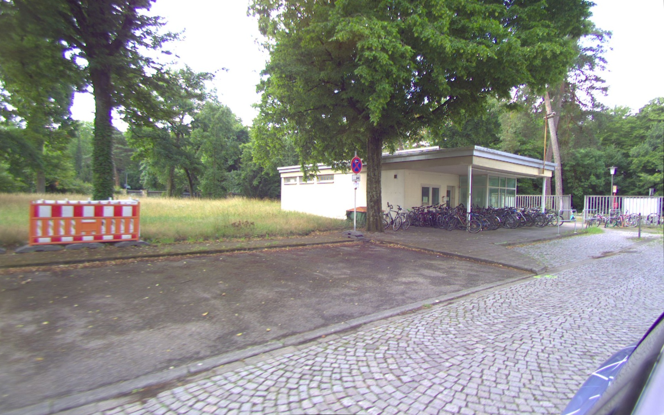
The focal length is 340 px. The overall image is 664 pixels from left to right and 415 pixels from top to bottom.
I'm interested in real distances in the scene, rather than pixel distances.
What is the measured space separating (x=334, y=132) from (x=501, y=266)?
1316 cm

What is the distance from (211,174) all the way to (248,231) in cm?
3553

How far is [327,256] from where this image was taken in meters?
8.85

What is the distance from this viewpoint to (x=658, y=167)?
54.4 metres

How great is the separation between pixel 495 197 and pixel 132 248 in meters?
20.0

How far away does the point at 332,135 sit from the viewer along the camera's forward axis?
19.7 m

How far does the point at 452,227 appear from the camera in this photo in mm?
16212

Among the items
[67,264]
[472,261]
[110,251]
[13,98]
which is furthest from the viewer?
[13,98]

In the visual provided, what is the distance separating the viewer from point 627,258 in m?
10.6

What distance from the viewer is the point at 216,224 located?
1090 cm

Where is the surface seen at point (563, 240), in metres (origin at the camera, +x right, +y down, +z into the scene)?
(10.06, 1.51, 14.64)

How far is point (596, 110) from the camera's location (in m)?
36.5

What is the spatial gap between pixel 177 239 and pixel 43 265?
11.1ft

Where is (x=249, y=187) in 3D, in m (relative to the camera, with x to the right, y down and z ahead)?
(-11.11, -2.15, 48.71)

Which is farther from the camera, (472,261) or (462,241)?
(462,241)

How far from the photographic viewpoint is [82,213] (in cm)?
813

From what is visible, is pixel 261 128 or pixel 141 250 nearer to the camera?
pixel 141 250

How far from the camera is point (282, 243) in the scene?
1006cm

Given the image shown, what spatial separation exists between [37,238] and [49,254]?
0.78m

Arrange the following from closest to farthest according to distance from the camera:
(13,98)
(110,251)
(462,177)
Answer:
(110,251) < (13,98) < (462,177)

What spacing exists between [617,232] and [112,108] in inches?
939

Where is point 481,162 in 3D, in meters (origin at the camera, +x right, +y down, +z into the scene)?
(7.18, -1.83, 15.98)

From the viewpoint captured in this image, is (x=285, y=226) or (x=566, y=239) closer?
(x=285, y=226)
